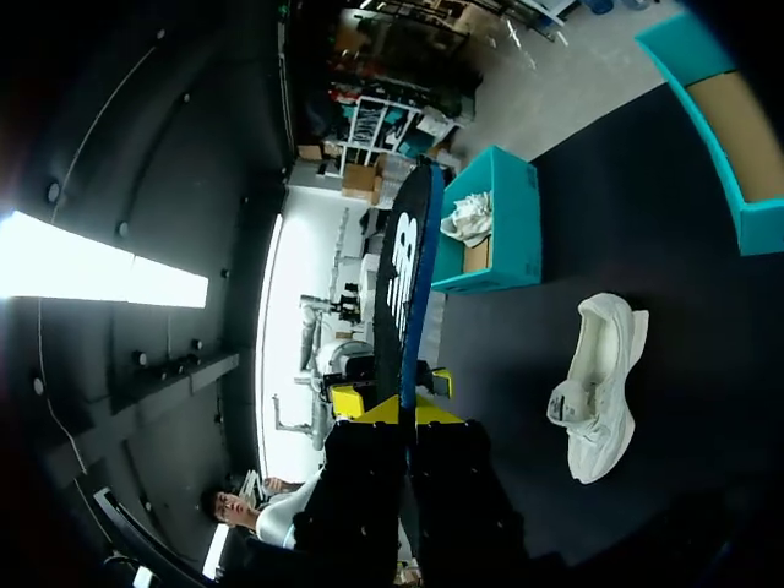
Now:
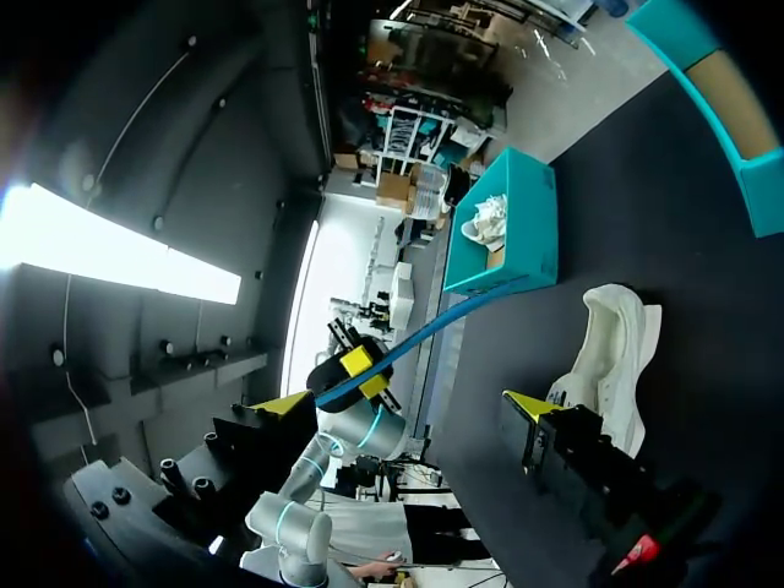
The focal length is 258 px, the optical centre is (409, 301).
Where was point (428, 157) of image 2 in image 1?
[393, 146]
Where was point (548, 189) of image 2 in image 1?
[531, 188]
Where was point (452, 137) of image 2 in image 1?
[419, 126]
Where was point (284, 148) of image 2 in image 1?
[248, 142]
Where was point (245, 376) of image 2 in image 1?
[219, 379]
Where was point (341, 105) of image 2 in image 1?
[306, 97]
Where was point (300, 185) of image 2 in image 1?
[263, 179]
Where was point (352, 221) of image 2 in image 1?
[316, 213]
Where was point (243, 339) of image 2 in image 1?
[213, 341]
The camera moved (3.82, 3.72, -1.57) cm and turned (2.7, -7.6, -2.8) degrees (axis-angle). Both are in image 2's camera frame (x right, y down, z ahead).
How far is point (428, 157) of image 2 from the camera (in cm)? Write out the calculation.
Same point in image 1: (393, 146)
Lens distortion: too large to triangulate
Depth ≈ 362.4 cm
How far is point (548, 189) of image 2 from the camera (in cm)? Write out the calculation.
Same point in image 1: (531, 188)
Lens distortion: too large to triangulate
Depth ≈ 48.7 cm
